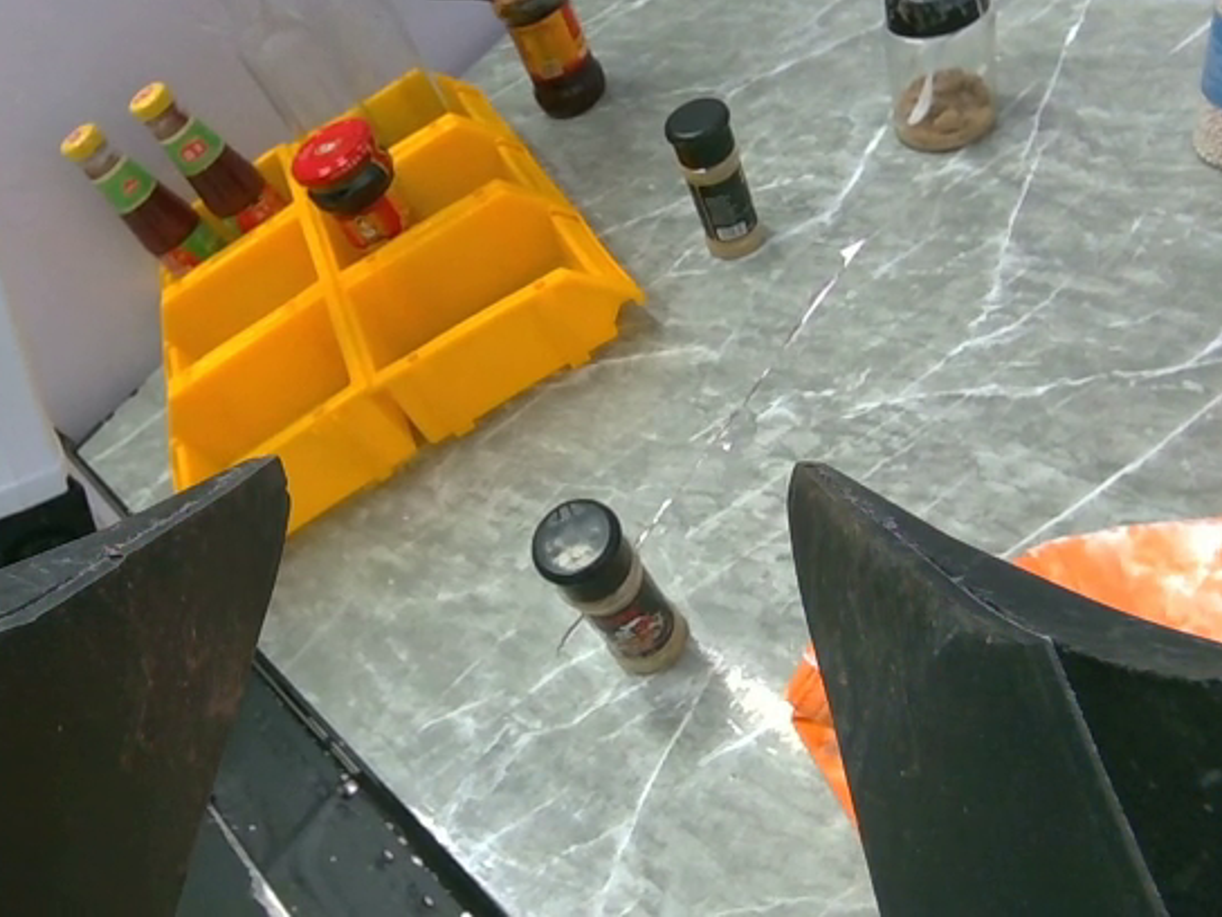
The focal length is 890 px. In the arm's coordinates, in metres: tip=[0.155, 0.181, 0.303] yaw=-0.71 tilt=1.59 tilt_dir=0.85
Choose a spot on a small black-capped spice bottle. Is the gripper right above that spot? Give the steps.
Small black-capped spice bottle: pixel (582, 551)
Spot straight below the gripper: (836, 867)
Gap right in the picture ~ -0.068 m
Gap up in the picture ~ 0.104 m
Picture right, in the arm's axes = (cos(yaw), sin(yaw)) = (cos(-0.71), sin(-0.71)) = (0.758, -0.652)
Picture up, in the arm's axes = (-sin(yaw), cos(yaw)) = (0.652, 0.758)
Move = gap right * picture right + gap up * picture up = -0.068 * (0.758, -0.652) + 0.104 * (0.652, 0.758) = (0.016, 0.123) m
Goal = tip + move = (0.155, 0.181) + (0.016, 0.123) = (0.171, 0.304) m
Distance to move = sqrt(0.016**2 + 0.123**2) = 0.124 m
Lined up (within 0.02 m)? 0.124 >= 0.02, so no
